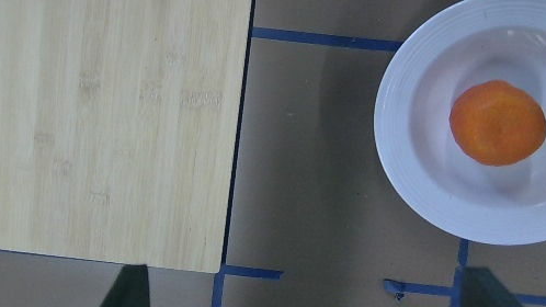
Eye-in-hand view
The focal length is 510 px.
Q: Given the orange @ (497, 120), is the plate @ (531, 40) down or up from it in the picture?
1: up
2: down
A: 1
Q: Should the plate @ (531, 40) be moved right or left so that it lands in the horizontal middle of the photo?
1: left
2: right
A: 1
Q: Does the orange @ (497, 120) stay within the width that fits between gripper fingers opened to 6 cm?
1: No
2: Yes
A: 1
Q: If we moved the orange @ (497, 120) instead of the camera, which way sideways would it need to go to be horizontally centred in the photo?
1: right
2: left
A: 2
